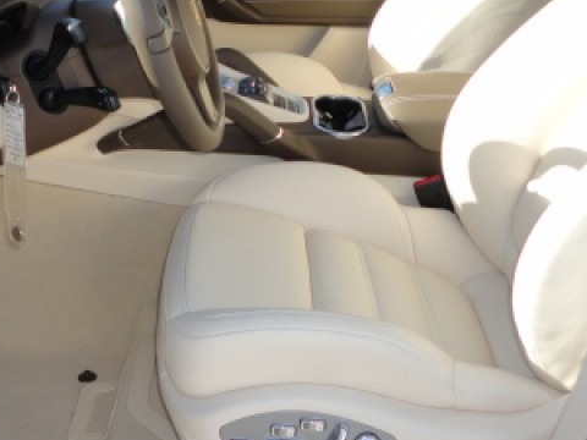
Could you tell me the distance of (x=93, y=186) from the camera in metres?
1.73

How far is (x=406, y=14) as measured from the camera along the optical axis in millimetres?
2398

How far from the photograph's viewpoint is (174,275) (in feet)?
4.18

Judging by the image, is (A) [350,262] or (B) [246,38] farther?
(B) [246,38]

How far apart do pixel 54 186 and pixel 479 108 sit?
0.81 m

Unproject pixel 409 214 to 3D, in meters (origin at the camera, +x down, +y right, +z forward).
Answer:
(-0.01, 0.20, 1.62)

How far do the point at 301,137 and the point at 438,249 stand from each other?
1.70 ft

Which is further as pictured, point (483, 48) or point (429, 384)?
point (483, 48)

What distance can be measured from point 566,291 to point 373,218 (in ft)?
1.80

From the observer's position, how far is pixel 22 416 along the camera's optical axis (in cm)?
153

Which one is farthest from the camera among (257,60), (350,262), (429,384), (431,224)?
(257,60)

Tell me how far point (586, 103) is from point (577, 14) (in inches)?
8.1

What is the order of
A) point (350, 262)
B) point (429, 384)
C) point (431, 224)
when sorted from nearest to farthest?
1. point (429, 384)
2. point (350, 262)
3. point (431, 224)

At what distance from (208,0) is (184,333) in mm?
1815

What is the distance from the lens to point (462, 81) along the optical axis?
6.69 ft

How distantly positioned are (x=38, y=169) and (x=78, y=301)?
264 mm

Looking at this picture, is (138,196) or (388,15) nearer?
(138,196)

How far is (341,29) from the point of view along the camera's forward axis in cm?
288

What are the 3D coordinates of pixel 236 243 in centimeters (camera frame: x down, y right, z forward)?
(3, -8, 134)

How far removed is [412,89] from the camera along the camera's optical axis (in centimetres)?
199

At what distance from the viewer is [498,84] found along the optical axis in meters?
1.47

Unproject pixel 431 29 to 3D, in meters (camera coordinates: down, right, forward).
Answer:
(-0.48, 0.34, 2.27)

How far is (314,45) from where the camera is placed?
9.51 feet
